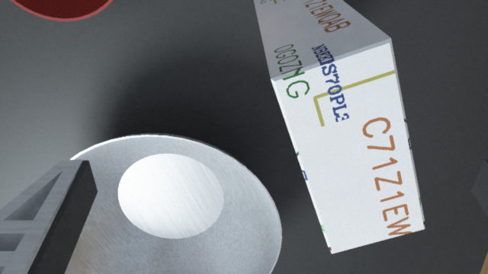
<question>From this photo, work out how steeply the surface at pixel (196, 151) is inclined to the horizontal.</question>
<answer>43°</answer>
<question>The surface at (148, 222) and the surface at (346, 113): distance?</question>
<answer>11.2 inches</answer>
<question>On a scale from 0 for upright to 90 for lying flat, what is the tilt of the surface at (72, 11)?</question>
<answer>12°</answer>
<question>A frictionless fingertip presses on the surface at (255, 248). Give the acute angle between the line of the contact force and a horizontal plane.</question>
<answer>39°</answer>
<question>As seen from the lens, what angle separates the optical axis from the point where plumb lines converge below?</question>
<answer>28°</answer>
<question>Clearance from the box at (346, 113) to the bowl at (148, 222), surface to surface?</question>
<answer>2.1 inches</answer>
